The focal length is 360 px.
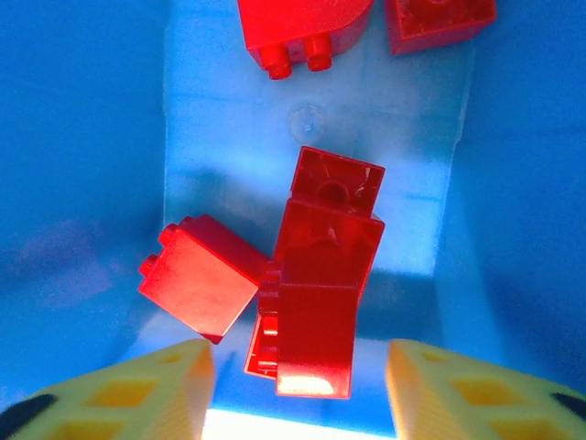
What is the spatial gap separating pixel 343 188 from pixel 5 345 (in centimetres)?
11.0

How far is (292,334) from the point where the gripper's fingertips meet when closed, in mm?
6

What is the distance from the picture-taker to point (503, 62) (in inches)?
4.71

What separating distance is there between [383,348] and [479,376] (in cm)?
9.7

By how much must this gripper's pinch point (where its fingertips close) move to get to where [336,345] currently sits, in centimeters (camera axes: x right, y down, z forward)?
(1.0, -0.3, 0.1)

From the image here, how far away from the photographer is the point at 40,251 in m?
0.101

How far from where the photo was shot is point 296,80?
150 millimetres

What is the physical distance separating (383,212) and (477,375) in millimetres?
93

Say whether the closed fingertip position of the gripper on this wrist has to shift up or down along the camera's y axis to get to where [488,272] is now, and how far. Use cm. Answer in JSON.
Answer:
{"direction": "up", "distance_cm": 1.9}

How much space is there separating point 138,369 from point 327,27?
4.29 inches

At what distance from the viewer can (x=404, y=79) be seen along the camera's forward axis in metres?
0.145

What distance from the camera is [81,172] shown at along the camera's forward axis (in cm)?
11.3

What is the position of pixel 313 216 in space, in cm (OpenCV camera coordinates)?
(0.6, -0.2, 11.2)

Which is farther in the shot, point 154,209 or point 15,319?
point 154,209

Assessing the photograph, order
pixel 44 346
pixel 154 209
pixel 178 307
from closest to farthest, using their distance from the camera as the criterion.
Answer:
pixel 44 346, pixel 178 307, pixel 154 209

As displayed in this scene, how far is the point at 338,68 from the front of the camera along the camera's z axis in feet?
0.483

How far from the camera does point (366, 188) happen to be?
0.129 m

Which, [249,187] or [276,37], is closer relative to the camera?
[276,37]

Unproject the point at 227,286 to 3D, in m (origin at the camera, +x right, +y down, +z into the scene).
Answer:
(-0.025, 0.023, 0.133)

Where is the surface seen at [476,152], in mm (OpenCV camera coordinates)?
(68, -26, 132)

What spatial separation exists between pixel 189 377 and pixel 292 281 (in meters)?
0.030

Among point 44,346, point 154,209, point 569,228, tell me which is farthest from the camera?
point 154,209

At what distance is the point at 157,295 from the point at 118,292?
1.7 cm

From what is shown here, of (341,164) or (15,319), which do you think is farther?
(341,164)

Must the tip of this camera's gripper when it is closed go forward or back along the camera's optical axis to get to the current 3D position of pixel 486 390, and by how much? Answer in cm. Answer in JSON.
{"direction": "back", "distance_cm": 2.3}

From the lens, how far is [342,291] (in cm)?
8.5

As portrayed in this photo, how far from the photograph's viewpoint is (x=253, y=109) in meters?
0.153
